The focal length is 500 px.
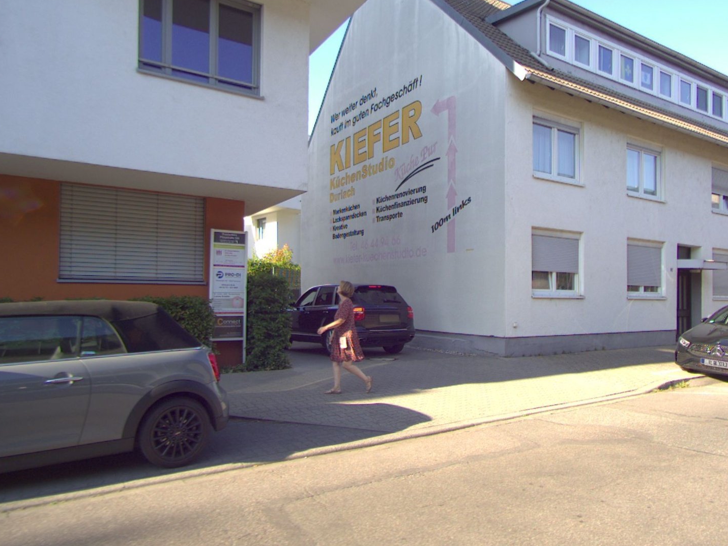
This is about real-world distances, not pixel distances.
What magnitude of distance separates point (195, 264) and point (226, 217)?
3.37 ft

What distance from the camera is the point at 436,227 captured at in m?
13.4

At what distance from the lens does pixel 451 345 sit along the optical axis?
41.1 feet

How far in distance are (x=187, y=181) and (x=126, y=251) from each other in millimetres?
1579

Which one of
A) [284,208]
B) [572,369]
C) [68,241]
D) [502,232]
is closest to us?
[68,241]

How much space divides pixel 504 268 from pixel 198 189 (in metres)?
6.79

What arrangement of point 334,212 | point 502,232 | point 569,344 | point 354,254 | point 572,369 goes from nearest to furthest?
point 572,369
point 502,232
point 569,344
point 354,254
point 334,212

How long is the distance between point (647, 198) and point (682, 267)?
10.4 ft

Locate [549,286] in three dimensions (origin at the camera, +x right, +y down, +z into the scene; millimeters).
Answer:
(4615, 314, 12473)

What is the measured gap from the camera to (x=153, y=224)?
897 centimetres

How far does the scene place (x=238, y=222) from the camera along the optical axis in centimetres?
939

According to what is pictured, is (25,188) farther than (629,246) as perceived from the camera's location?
No

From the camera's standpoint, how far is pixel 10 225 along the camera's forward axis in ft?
25.5

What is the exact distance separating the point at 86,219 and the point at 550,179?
1010cm

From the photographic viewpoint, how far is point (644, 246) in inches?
578

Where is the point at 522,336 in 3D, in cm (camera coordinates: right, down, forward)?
(373, 144, 1177)

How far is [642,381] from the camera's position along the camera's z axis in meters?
8.65

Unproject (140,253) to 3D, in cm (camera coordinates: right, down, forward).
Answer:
(-393, -32, 884)

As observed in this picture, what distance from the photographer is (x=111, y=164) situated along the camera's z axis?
7.89 meters

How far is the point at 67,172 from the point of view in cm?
832

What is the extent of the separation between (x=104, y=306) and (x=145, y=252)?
190 inches

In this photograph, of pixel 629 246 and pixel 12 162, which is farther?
pixel 629 246
